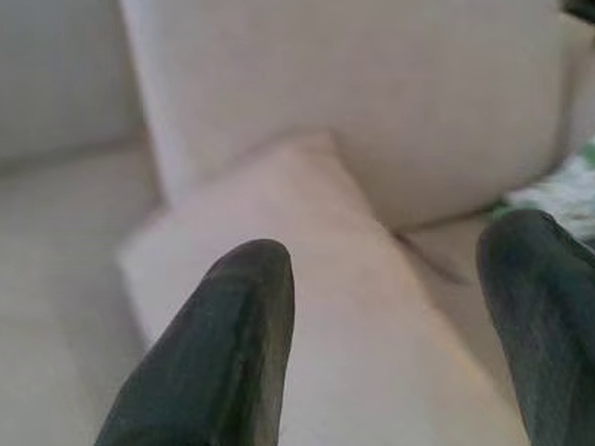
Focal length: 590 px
Quick check: how far is point (168,28) from point (521,359) in cm?
=> Approx. 60.1 cm.
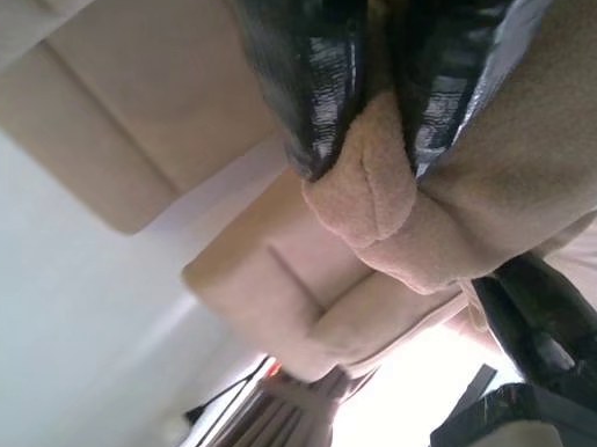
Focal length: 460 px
Quick check: how far is point (279,261) from point (490,236) in cm?
=> Approx. 95.0 cm.
